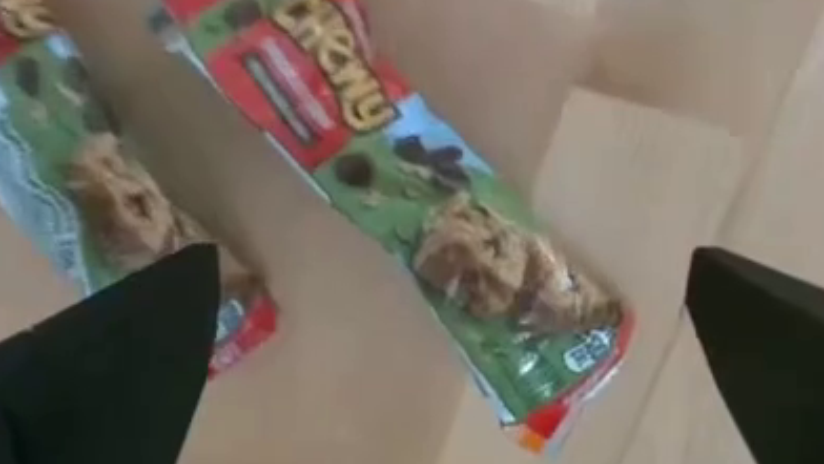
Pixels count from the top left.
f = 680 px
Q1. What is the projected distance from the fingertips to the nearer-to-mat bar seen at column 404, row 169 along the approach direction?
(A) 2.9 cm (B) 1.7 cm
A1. A

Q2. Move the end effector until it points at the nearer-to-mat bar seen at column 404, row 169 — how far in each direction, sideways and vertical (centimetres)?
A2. 0.8 cm to the left / 1.0 cm up

